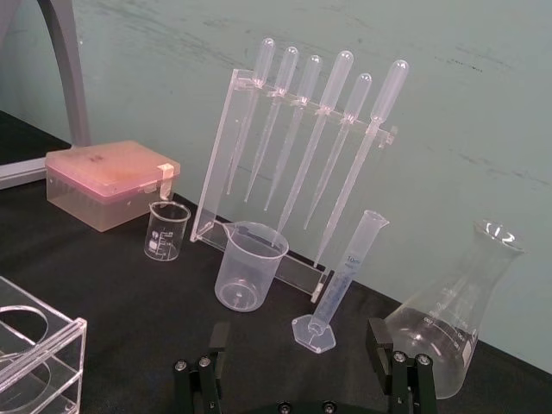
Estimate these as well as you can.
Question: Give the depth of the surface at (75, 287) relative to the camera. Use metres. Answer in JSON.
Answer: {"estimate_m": 0.277}

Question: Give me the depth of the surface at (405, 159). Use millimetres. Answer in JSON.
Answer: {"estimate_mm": 592}

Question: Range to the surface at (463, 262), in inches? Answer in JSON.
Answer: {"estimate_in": 11.2}

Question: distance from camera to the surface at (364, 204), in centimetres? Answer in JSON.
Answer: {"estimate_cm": 64.5}

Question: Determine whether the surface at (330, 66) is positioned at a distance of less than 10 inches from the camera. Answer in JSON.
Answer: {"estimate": false}

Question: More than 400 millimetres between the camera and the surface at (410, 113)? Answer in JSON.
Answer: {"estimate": true}

